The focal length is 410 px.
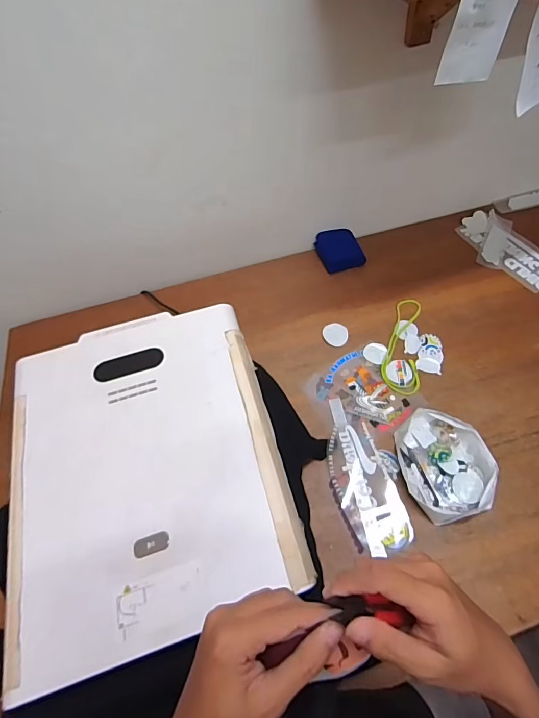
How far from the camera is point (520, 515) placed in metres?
0.729

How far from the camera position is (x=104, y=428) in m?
0.697

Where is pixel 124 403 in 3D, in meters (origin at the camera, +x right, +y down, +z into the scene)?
(-0.245, 0.074, 0.716)

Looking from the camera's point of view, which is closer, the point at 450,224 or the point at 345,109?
the point at 345,109

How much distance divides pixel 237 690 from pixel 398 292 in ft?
2.946

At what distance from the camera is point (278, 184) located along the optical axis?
0.971 metres

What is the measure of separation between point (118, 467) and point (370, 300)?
66.6 cm

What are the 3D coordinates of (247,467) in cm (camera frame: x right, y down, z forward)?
(-3.2, 16.6, 64.5)

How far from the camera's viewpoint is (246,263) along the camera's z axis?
110.3 cm

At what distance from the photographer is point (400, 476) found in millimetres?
762

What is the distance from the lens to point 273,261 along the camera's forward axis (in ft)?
3.636

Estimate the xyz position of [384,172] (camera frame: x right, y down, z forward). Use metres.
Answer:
(0.295, -0.477, 0.984)

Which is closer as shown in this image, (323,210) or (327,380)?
(327,380)

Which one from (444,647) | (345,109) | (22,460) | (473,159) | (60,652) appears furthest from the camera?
(473,159)

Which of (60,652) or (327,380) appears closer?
(60,652)

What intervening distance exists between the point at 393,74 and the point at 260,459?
33.13 inches

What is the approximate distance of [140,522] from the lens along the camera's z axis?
62.1cm

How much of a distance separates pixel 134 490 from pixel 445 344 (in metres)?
0.709

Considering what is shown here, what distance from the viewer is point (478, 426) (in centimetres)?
82.1

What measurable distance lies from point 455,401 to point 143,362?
0.642 m

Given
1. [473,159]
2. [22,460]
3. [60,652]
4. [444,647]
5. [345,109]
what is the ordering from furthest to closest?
[473,159], [345,109], [22,460], [60,652], [444,647]

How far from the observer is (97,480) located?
0.657 meters
